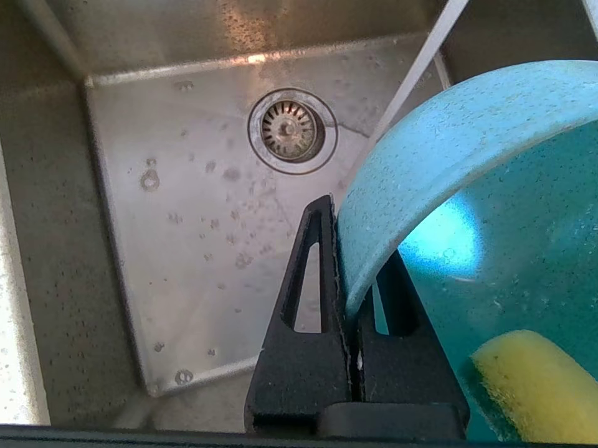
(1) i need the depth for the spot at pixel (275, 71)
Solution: 21.5 inches
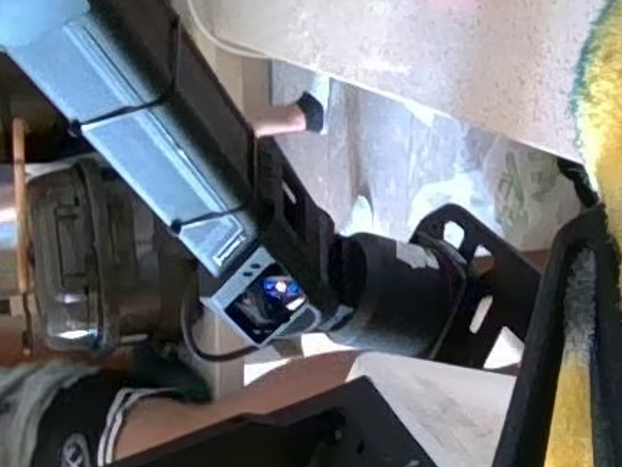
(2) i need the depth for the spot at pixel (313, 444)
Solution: 13.9 inches
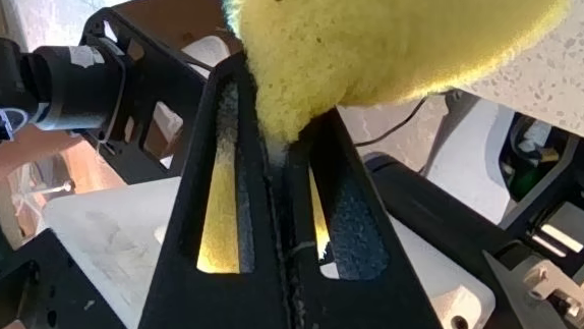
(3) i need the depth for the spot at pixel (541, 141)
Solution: 44.0 inches
